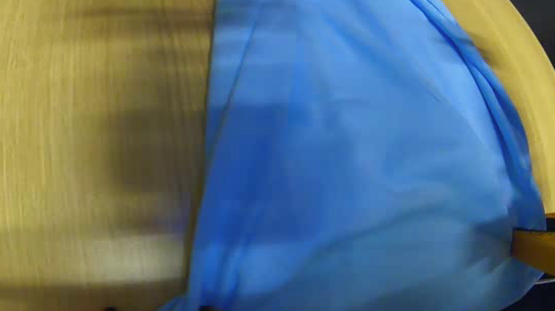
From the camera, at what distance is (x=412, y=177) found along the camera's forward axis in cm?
20.1

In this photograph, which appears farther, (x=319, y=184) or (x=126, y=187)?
(x=319, y=184)

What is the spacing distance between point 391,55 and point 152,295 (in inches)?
9.01

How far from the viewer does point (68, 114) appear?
139mm

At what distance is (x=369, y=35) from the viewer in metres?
0.214

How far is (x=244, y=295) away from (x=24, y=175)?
131mm

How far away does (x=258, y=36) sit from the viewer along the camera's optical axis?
0.179 m

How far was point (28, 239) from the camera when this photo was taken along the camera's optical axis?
0.117 meters

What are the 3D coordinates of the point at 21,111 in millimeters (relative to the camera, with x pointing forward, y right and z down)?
(130, -129, -31)

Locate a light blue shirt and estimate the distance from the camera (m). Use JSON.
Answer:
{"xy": [350, 153], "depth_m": 0.183}

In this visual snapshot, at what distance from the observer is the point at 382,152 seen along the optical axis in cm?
19.4

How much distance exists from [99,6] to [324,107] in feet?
0.495

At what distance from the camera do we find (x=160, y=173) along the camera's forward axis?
0.494ft

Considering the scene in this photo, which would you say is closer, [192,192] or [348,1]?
[192,192]

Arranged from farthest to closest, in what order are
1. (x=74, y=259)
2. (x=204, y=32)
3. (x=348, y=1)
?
(x=348, y=1), (x=204, y=32), (x=74, y=259)

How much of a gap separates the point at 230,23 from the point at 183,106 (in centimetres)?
6.5

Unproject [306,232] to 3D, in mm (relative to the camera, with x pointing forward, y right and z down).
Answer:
(164, 16, 43)

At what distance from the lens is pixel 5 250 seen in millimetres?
110
